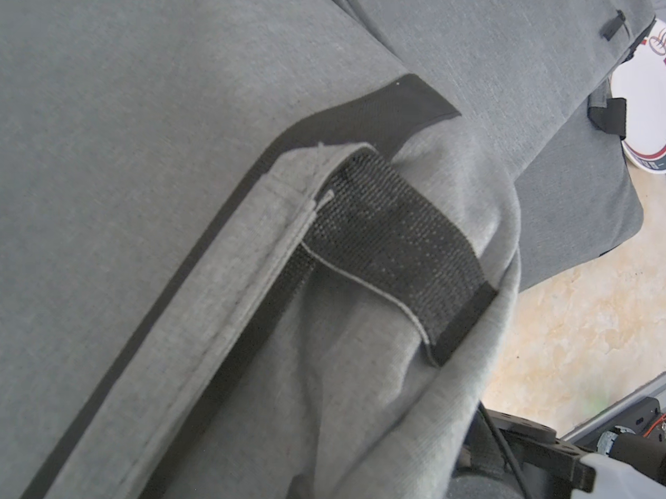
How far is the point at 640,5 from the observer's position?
388mm

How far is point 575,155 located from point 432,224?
1.332ft

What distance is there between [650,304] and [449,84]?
0.451m

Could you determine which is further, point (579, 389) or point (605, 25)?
point (579, 389)

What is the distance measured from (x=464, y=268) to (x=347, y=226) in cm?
3.3

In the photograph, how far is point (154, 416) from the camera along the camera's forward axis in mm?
86

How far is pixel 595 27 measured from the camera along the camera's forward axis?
347 mm

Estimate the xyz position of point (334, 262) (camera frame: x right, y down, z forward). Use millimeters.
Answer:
(0, 3, 91)

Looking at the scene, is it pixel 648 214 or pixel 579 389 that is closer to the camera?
pixel 579 389

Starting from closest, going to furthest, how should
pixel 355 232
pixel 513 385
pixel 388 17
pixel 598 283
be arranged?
pixel 355 232
pixel 388 17
pixel 513 385
pixel 598 283

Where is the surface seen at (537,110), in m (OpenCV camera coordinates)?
(0.163, -0.103, 0.307)

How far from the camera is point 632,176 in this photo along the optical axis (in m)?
0.501

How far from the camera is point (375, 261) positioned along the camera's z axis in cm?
9.0

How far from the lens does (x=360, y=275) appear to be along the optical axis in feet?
0.294

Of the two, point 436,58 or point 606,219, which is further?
point 606,219

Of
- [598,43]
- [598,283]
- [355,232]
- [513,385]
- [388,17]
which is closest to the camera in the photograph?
[355,232]

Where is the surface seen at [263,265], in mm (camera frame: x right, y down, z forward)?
(-18, 4, 88)

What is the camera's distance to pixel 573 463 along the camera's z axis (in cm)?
17.2

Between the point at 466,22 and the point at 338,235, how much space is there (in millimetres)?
265

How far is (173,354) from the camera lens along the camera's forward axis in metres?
0.088

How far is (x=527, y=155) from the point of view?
30.3 centimetres

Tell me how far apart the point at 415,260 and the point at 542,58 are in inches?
11.86

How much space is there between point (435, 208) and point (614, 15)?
39.9 centimetres
